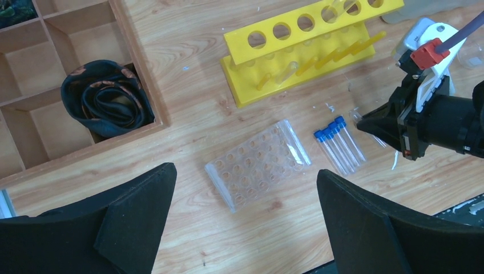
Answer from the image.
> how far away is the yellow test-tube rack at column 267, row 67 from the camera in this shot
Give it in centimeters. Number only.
36.4
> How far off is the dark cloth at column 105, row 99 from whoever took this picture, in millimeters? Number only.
304
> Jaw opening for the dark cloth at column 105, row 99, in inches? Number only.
3.4
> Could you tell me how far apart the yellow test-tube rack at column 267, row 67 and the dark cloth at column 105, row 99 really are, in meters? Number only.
0.223
